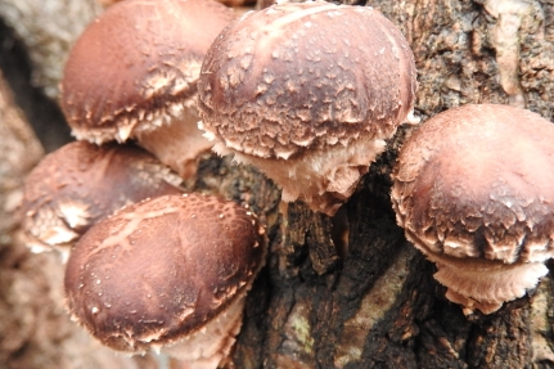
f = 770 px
For the cracked mushroom cap near 309,95, is its width over 2.8 cm? Reply YES or NO. -> YES
Find the depth of the cracked mushroom cap near 309,95. -> 17 cm
